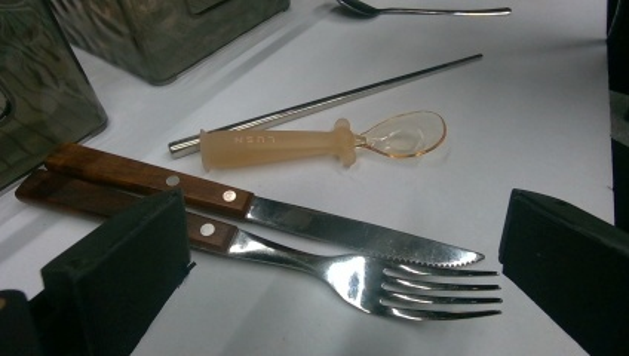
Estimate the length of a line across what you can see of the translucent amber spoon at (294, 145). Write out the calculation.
Physical size ~ 14.0 cm
Edge pixels: (202, 154), (445, 132)
Size in pixels = sqrt((445 - 202)**2 + (154 - 132)**2) = 244 px
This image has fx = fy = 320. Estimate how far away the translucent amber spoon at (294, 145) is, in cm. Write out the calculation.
Distance = focal length * physical size / size in pixels = 320 * 14.0 / 244 = 18.4 cm
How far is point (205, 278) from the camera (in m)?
0.13
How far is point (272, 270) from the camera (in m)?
0.13
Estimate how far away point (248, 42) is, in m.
0.24
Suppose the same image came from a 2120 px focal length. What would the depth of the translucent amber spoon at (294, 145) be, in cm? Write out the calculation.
Distance = focal length * physical size / size in pixels = 2120 * 14.0 / 244 = 121.6 cm
